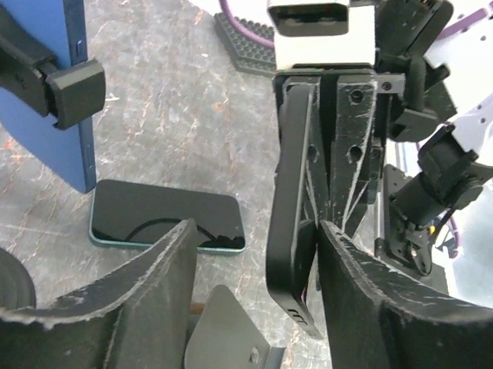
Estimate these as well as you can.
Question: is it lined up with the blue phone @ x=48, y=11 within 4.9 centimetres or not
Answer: No.

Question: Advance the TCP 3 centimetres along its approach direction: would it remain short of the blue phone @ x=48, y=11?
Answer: Yes.

